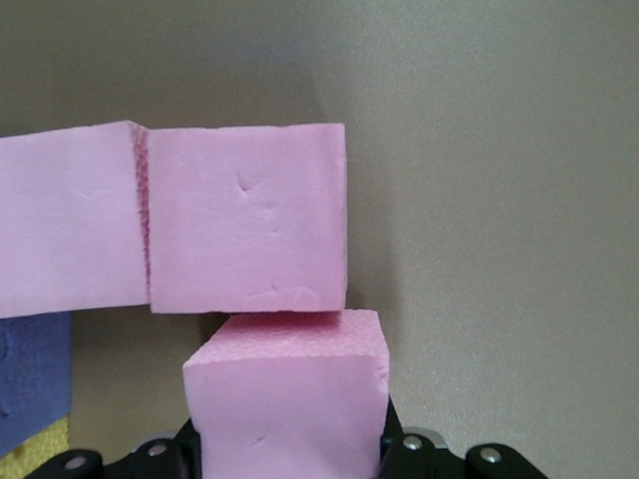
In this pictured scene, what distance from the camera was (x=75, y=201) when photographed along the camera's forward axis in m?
0.133

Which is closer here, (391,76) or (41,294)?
(41,294)

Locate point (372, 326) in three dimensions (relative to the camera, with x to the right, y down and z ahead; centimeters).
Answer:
(1.8, 3.0, 14.5)

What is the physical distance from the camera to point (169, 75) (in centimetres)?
19.5

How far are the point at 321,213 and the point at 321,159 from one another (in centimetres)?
1.7

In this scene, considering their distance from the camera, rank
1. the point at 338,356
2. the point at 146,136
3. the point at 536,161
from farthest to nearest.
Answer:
1. the point at 536,161
2. the point at 146,136
3. the point at 338,356

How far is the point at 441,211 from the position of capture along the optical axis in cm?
18.8

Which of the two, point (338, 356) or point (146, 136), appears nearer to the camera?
point (338, 356)

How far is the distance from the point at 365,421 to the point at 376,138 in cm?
12.0

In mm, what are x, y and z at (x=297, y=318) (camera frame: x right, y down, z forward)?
(-8, 29, 155)

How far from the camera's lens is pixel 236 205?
0.435ft

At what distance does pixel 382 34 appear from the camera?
7.41 inches

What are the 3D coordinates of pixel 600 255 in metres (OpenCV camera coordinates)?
(0.125, 0.007, 0.183)

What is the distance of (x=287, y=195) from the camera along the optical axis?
131 millimetres

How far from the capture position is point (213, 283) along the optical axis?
0.134 meters

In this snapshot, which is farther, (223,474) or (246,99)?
(246,99)

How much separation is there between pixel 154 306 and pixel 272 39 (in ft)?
0.423

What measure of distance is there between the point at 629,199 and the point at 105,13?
0.823ft

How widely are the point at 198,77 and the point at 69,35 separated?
6.4cm

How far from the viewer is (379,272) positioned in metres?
0.190

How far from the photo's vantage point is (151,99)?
195 mm

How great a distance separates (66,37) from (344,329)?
0.185 m

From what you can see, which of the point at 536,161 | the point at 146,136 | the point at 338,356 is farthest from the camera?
the point at 536,161
